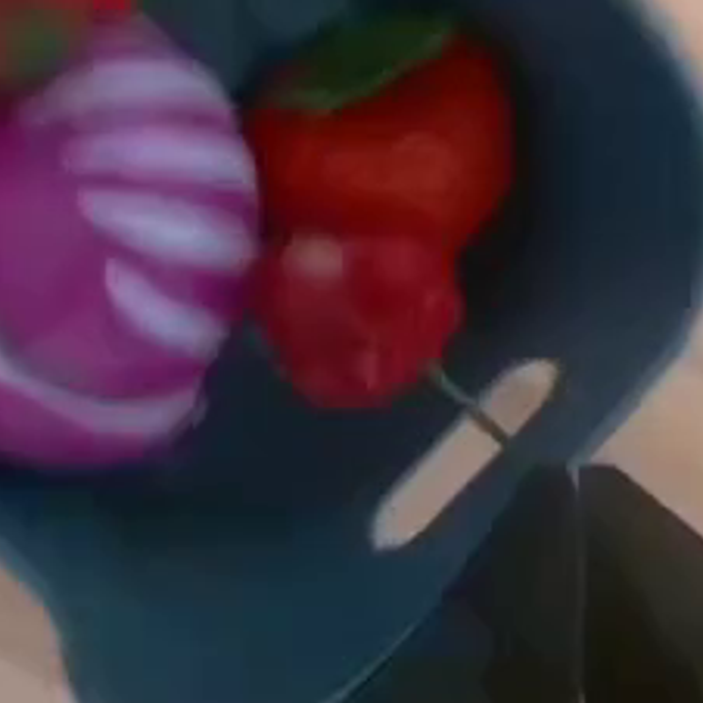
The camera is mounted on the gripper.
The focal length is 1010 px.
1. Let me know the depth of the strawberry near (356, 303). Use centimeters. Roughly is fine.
Roughly 13cm
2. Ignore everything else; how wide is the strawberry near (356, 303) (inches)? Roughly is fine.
Roughly 1in
